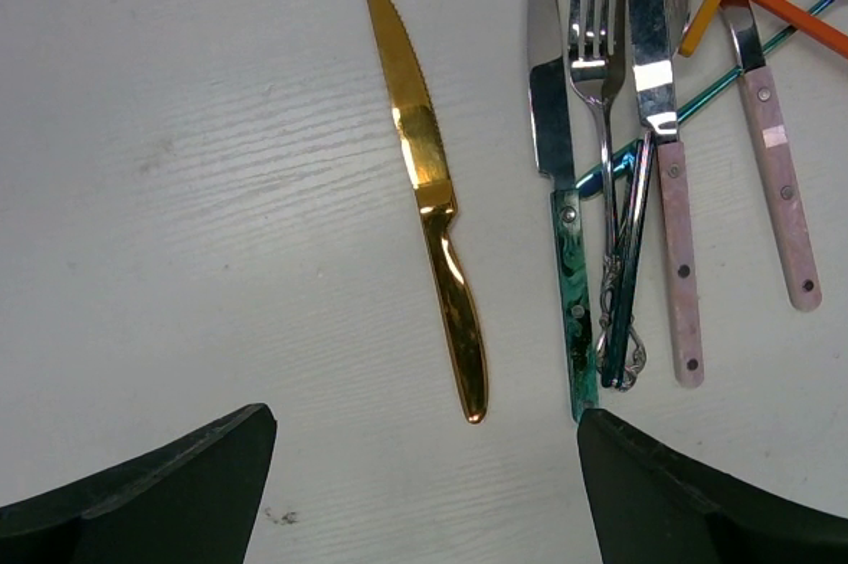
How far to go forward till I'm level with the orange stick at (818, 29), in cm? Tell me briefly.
Still 18.9 cm.
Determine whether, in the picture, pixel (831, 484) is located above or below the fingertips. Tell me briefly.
In the picture, pixel (831, 484) is below the fingertips.
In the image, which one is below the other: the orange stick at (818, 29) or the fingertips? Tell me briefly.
In the image, the fingertips are below the orange stick at (818, 29).
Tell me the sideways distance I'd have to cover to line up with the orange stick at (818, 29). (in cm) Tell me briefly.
17.1 cm right, approximately.
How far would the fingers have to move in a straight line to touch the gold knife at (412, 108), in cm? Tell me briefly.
Around 17.3 cm to the gold knife.
